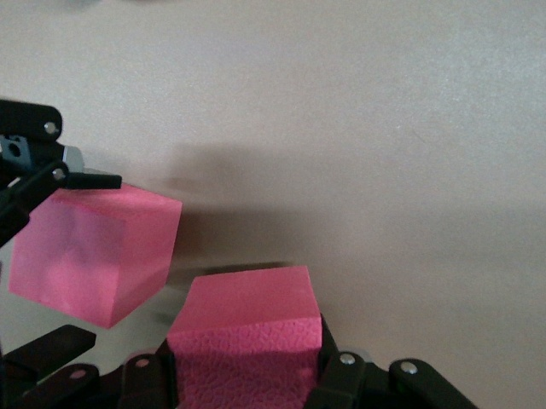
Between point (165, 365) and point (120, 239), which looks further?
point (120, 239)

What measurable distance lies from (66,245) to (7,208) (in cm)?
4.4

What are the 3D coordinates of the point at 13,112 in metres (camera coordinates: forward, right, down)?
(0.116, -0.093, -0.033)

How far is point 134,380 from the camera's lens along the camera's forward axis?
0.331 ft

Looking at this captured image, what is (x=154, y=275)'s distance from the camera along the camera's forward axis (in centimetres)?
19.7

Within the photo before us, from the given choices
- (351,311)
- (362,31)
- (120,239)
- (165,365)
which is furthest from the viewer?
(351,311)

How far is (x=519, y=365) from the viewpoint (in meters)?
0.19

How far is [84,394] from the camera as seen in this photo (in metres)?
0.10

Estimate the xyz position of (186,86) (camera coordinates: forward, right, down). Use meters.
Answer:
(0.201, -0.054, -0.073)

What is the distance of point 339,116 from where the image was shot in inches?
7.41

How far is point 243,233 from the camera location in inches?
8.16

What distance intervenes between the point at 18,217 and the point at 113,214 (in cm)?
3.8

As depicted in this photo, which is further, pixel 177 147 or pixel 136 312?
pixel 136 312

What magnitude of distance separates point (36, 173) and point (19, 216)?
1.8 cm

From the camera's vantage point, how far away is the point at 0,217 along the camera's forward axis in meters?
0.12

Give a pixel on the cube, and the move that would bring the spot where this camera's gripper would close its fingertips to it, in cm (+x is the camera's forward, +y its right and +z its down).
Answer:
(247, 341), offset (-4.1, 0.1, -0.9)

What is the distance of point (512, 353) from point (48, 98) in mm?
330

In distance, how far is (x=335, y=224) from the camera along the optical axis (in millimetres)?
197
